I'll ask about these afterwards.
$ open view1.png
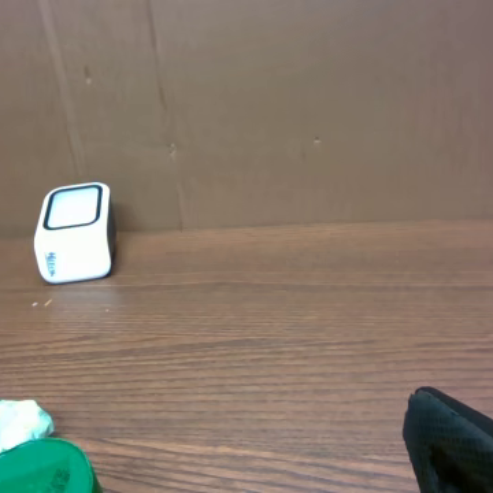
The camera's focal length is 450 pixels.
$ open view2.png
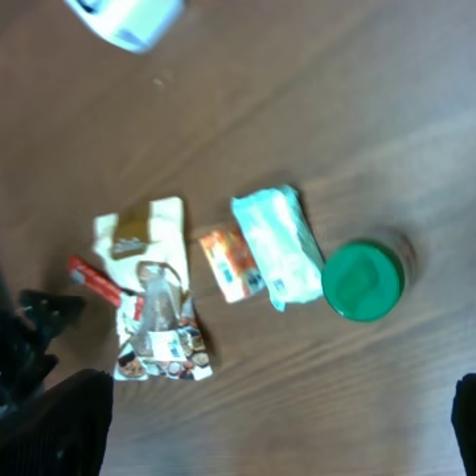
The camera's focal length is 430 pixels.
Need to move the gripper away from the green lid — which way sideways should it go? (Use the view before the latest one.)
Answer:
Right
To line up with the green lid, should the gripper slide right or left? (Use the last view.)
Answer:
Right
